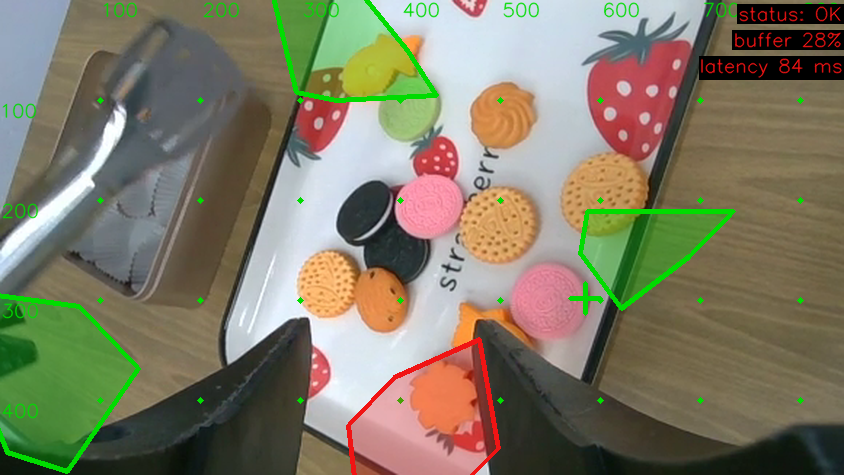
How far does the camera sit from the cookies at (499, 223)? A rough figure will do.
13 inches
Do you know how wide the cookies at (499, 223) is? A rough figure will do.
2 inches
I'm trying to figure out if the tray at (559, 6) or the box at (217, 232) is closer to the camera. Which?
the tray
